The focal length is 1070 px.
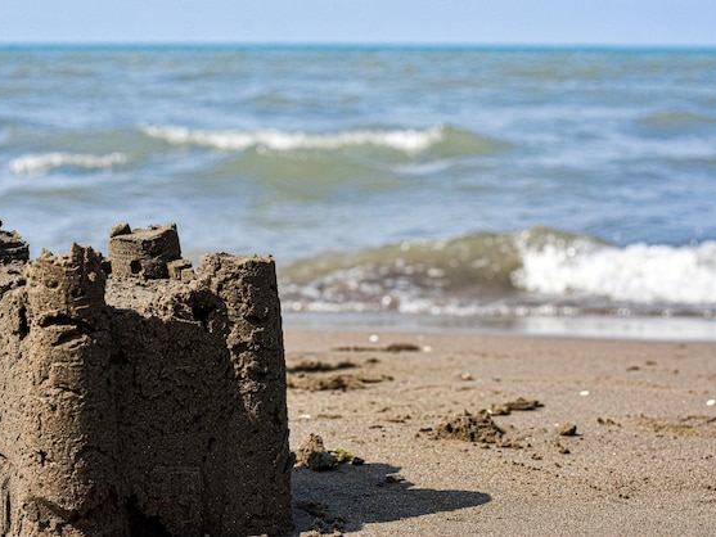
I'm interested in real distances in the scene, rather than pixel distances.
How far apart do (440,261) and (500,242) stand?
103 cm

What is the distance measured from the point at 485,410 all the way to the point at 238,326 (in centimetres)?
234

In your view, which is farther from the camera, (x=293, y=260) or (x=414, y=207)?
(x=414, y=207)

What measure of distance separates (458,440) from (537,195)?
11776 millimetres

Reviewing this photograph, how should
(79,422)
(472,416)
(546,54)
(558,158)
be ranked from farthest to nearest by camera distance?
1. (546,54)
2. (558,158)
3. (472,416)
4. (79,422)

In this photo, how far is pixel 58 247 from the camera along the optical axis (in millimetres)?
12525

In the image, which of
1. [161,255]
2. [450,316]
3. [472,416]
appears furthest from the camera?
[450,316]

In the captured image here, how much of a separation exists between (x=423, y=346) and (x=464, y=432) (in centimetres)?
302

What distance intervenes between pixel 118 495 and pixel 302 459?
4.95ft

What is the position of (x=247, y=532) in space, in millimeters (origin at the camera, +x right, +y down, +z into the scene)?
(-419, 1002, 4079)

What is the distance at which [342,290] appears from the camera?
1179cm

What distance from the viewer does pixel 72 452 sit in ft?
11.9

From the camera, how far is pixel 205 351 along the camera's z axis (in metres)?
3.95

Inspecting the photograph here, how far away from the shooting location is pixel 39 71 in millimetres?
38444

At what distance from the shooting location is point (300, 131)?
23516mm

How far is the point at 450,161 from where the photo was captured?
2043 cm

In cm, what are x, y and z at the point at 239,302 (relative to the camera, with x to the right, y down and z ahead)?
(-44, 13, 401)

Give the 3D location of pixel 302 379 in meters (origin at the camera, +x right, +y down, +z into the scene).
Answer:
(-0.37, 0.74, 7.11)

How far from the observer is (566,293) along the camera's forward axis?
12.1 meters

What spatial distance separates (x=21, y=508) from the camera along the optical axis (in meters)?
3.77

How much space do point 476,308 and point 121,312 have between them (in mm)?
7684

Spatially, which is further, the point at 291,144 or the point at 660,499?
the point at 291,144

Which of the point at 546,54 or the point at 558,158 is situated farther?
the point at 546,54
